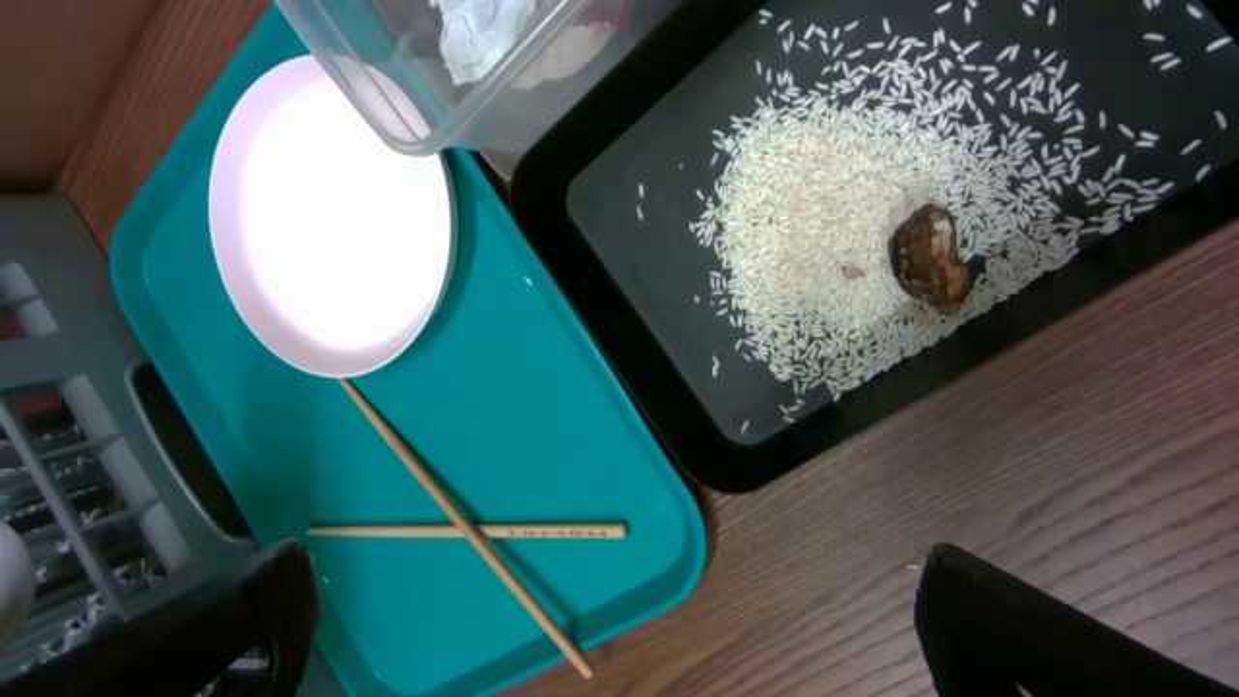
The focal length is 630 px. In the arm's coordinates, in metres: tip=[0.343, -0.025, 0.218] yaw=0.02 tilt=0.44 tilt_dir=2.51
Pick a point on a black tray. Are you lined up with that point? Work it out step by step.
Black tray: at (732, 465)
Going straight down, the gripper lands at: (779, 347)
Gap right in the image ≈ -0.019 m
Gap up in the image ≈ -0.060 m
Image right, in the arm's axes = (cos(yaw), sin(yaw)) = (cos(0.02), sin(0.02)) = (1.000, 0.020)
Image up, in the arm's axes = (-sin(yaw), cos(yaw)) = (-0.020, 1.000)
Move = gap right × image right + gap up × image up = -0.019 × (1.000, 0.020) + (-0.060) × (-0.020, 1.000) = (-0.018, -0.060) m
New position = tip + move = (0.343, -0.025) + (-0.018, -0.060) = (0.325, -0.085) m
Length of the move = √((-0.018)² + (-0.060)²) = 0.063 m
Lined up (within 0.02 m)? 0.063 ≥ 0.02, so no
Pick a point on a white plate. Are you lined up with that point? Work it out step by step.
White plate: at (333, 223)
Going straight down, the gripper lands at: (779, 347)
Gap right in the image ≈ -0.271 m
Gap up in the image ≈ 0.058 m
Image right, in the arm's axes = (cos(yaw), sin(yaw)) = (cos(0.02), sin(0.02)) = (1.000, 0.020)
Image up, in the arm's axes = (-sin(yaw), cos(yaw)) = (-0.020, 1.000)
Move = gap right × image right + gap up × image up = -0.271 × (1.000, 0.020) + 0.058 × (-0.020, 1.000) = (-0.272, 0.053) m
New position = tip + move = (0.343, -0.025) + (-0.272, 0.053) = (0.071, 0.028) m
Length of the move = √((-0.272)² + 0.053²) = 0.277 m
Lined up (within 0.02 m)? 0.277 ≥ 0.02, so no
